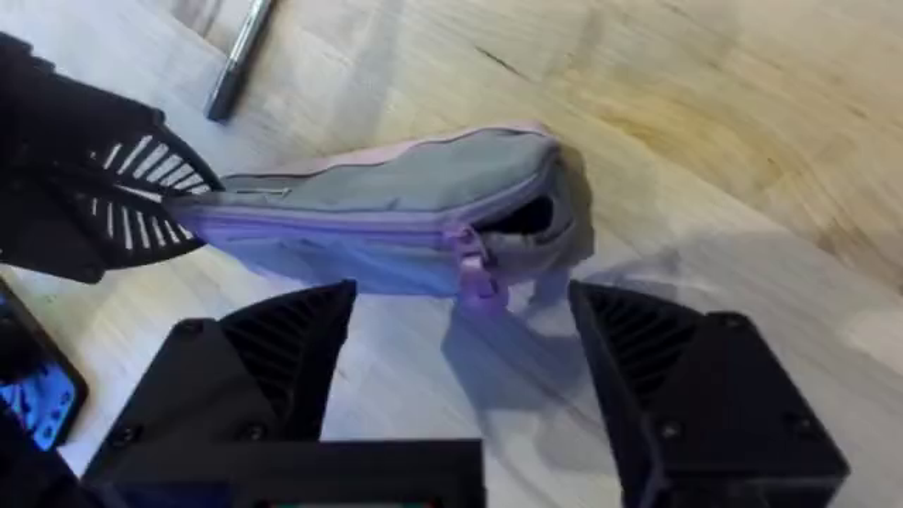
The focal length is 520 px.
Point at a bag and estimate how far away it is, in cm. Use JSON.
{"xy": [433, 216], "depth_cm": 20.1}
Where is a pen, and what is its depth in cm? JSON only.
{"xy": [230, 83], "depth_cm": 35.8}
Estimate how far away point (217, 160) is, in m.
0.369
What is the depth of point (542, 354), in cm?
27.9
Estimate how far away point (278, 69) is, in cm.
35.0
